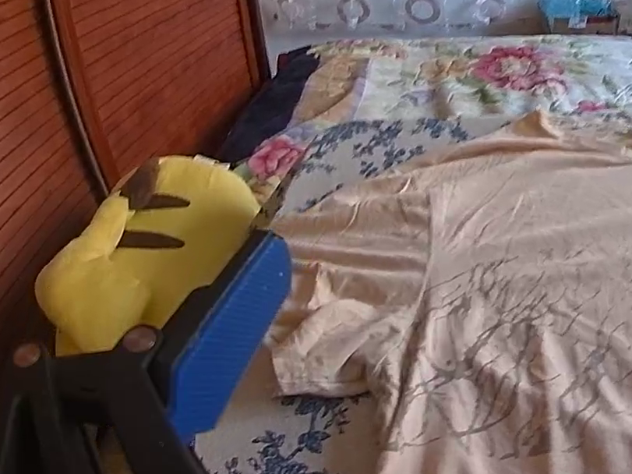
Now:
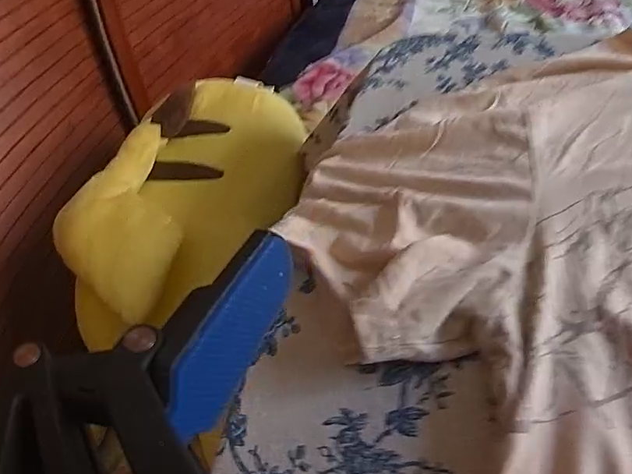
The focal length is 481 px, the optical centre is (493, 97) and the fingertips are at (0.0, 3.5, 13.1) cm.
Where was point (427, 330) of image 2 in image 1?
[328, 372]
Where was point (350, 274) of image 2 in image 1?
[275, 328]
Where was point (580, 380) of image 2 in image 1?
[447, 415]
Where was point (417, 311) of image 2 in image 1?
[320, 357]
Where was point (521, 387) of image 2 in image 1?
[396, 417]
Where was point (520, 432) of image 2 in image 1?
[392, 450]
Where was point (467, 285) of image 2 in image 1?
[361, 339]
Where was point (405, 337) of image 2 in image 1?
[310, 376]
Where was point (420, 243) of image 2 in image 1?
[329, 305]
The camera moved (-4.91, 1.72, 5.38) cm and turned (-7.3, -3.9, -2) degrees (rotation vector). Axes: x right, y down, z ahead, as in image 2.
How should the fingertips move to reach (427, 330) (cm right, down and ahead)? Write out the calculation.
Same point in image 1: (328, 372)
Lens distortion: too large to triangulate
Estimated depth ≈ 18.1 cm
Right of the camera ≈ -2.7 cm
Down from the camera ≈ 9.6 cm
From the fingertips = (right, down, depth) − fingertips = (-2.7, 9.6, 18.1) − (0.0, 3.5, 13.1) = (-2.7, 6.1, 5.0) cm
Between the fingers? no
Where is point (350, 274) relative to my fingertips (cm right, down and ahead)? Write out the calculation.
Same point in image 1: (275, 328)
Lens distortion: too large to triangulate
Estimated depth ≈ 22.2 cm
Right of the camera ≈ -7.2 cm
Down from the camera ≈ 8.9 cm
From the fingertips = (right, down, depth) − fingertips = (-7.2, 8.9, 22.2) − (0.0, 3.5, 13.1) = (-7.2, 5.4, 9.1) cm
Between the fingers? no
